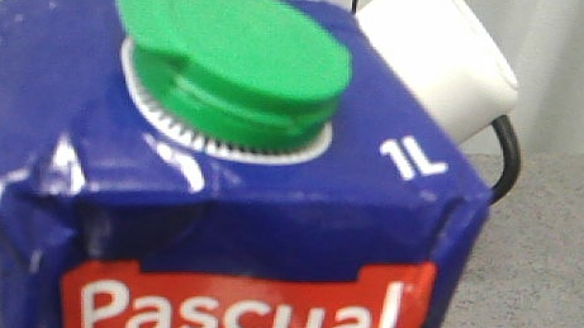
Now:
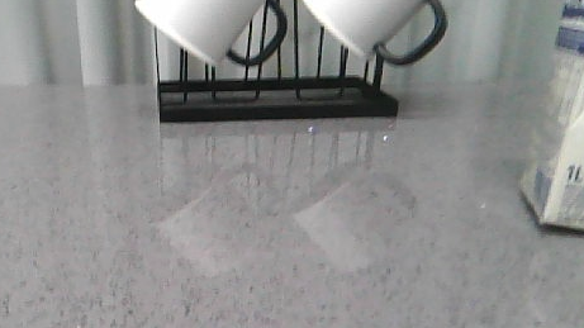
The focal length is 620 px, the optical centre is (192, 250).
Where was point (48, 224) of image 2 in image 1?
out of view
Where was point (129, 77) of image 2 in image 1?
hidden
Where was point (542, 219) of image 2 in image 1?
out of view
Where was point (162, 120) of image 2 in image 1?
hidden
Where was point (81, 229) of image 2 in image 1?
out of view
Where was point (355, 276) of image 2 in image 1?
out of view
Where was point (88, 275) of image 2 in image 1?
out of view
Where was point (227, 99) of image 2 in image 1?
hidden
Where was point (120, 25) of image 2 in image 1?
hidden
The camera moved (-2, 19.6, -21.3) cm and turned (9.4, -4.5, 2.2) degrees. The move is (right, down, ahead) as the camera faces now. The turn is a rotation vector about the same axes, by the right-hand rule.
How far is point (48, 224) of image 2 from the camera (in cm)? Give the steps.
Same point in image 1: out of view, so can't triangulate
Depth by eye ≈ 36.6 cm
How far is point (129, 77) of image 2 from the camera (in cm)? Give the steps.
Same point in image 1: hidden, so can't triangulate
Depth by eye ≈ 75.0 cm
